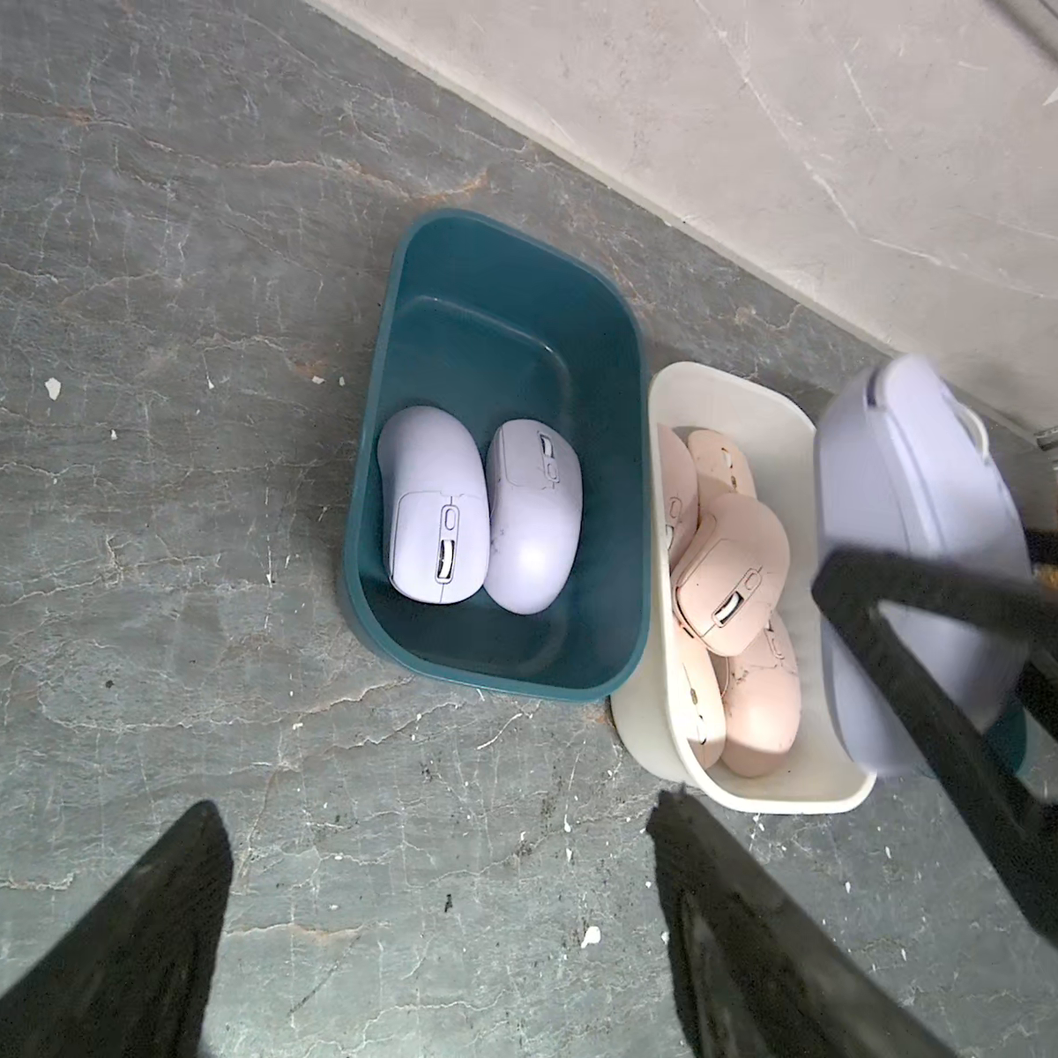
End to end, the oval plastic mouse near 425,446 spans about 10.5 cm.
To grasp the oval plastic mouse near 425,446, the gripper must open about 5.5 cm.
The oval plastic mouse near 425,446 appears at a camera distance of 32.4 cm.
